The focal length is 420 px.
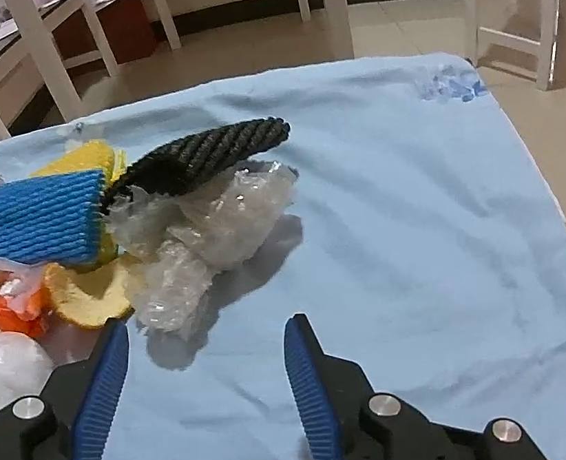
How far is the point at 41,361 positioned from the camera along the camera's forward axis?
152 mm

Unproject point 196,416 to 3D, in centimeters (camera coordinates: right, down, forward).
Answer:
(-3.3, 7.7, 16.0)

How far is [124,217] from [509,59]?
1472 mm

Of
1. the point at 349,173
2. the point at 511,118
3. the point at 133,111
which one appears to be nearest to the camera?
the point at 349,173

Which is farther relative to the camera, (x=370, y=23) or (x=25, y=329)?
(x=370, y=23)

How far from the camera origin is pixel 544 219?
185mm

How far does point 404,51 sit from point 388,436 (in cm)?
152.4

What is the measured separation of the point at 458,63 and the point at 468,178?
120mm

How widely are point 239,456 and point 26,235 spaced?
0.162 metres

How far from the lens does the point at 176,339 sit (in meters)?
0.188

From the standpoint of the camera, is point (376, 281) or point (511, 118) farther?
point (511, 118)

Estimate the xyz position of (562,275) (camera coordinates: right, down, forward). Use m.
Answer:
(0.130, 0.021, 0.163)

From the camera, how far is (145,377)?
0.580ft

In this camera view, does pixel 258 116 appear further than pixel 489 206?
Yes

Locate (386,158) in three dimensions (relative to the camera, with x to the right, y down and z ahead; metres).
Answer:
(0.062, -0.042, 0.244)

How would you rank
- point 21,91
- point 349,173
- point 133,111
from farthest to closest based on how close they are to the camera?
point 21,91, point 133,111, point 349,173

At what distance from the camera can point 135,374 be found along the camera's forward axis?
0.178 metres

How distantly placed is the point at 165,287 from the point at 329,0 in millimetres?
704

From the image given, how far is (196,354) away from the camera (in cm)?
18.2

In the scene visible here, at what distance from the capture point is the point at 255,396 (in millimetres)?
163

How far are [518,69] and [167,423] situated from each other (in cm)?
145.3

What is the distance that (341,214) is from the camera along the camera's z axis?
0.222m

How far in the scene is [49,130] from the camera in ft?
1.070
